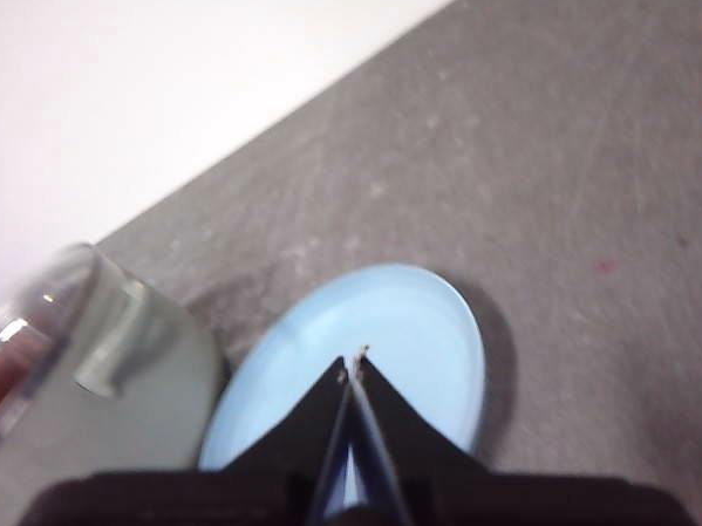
Prompt: What's the camera depth reading for the spot at pixel <423, 308>?
[A] 64.6 cm [B] 33.2 cm
Response: B

Prompt: Am I right that the spot at pixel <556, 449> is closer to the camera than the spot at pixel <566, 168>, or not?
[A] Yes [B] No
Response: A

Prompt: How distant is the blue plate at <418, 327> from the spot at pixel <556, 449>?
[A] 30.5 cm [B] 18.6 cm [C] 11.3 cm
Response: C

Prompt: Checking: how far is the spot at pixel <246, 468> from my camera right now?
[A] 7.7 cm [B] 3.7 cm
Response: A

Prompt: Estimate, in the real 3D scene, the distance from the spot at pixel <13, 458> to the spot at pixel <566, 168>.
[A] 24.3 cm [B] 36.3 cm [C] 16.3 cm [D] 54.3 cm
Response: B

Prompt: What depth does the camera see the blue plate at <418, 327> at?
[A] 32.8 cm [B] 48.7 cm [C] 72.3 cm [D] 22.1 cm
Response: A

Prompt: Guess how far the spot at pixel <172, 120> is from the lens.
[A] 37.2 cm [B] 55.2 cm [C] 25.1 cm [D] 81.8 cm
Response: D

